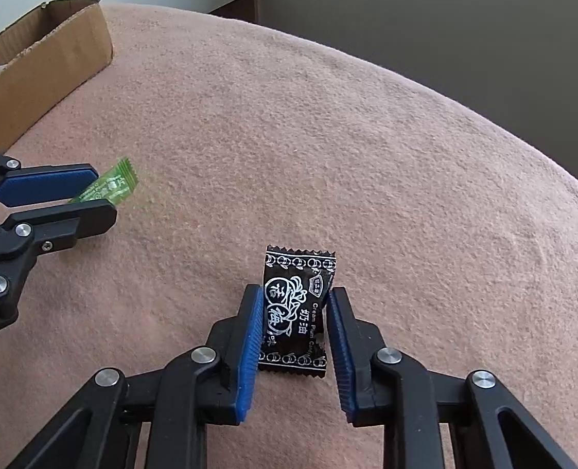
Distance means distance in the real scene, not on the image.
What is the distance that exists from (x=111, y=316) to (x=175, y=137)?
11.0cm

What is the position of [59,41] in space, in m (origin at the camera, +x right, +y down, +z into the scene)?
(-0.178, -0.145, 0.161)

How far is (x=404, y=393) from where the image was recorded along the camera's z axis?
6.5cm

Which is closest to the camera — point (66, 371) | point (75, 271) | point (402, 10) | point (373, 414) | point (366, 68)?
point (373, 414)

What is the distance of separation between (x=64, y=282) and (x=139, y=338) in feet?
0.176

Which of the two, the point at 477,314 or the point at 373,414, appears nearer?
the point at 373,414

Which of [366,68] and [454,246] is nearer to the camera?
[454,246]

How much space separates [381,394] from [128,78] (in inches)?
10.22

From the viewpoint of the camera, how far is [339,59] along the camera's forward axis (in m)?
0.214

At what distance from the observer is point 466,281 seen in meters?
0.137

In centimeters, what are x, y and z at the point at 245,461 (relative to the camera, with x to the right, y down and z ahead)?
(-1.7, 9.0, 10.1)

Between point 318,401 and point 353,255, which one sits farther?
point 353,255

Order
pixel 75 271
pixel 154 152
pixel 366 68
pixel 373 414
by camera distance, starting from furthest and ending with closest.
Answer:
pixel 366 68
pixel 154 152
pixel 75 271
pixel 373 414

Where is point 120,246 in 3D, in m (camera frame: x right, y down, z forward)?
(-0.084, 0.007, 0.144)

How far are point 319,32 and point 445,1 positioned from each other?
0.312m

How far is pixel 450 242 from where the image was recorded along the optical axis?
147 millimetres

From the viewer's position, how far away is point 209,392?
71 millimetres

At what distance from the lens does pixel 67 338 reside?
0.389 ft

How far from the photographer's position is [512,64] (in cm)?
42.5

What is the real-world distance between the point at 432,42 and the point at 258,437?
2.209ft

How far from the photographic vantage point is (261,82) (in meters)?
0.201

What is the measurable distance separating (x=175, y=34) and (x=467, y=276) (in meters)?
0.298

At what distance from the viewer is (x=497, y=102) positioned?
508mm
